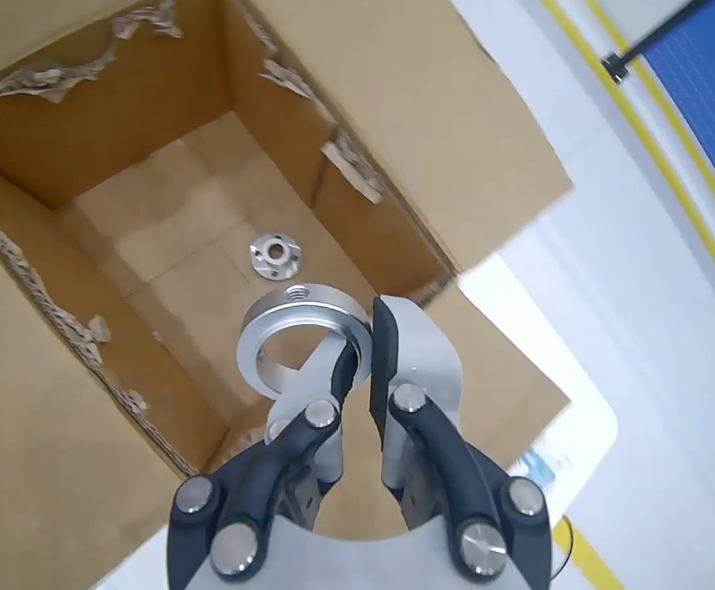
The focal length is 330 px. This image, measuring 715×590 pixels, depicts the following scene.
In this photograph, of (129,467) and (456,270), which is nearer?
(129,467)

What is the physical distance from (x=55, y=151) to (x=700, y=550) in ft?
7.840

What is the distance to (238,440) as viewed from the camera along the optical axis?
0.289 metres

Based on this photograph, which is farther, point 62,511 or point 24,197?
point 24,197

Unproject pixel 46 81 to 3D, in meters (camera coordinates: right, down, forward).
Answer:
(-0.222, -0.152, 0.234)

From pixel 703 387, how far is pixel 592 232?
3.070 ft

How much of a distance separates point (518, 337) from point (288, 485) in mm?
450

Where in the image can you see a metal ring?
(296, 341)

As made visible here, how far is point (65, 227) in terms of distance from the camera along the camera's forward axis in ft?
1.116

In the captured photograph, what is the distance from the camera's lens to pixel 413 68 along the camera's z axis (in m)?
0.255

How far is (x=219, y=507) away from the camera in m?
0.069

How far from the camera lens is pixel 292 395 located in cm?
9.5

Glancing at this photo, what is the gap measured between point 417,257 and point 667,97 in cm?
207.8

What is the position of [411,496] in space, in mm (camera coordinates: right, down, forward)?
(13, 51, 81)

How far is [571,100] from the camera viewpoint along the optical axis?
143.8 cm

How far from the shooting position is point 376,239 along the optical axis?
32.6cm

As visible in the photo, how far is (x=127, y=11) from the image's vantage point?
0.235 m

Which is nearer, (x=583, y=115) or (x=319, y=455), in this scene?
(x=319, y=455)

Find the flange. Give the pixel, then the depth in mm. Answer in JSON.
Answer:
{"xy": [276, 257], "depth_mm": 378}
